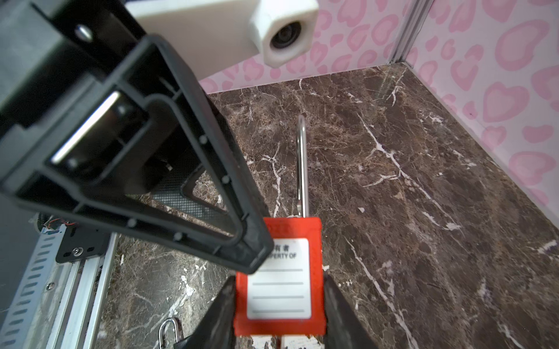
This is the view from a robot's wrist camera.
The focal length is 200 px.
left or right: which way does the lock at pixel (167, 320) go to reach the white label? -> right
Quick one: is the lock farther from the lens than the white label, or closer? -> farther
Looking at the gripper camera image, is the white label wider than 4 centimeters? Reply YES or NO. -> NO
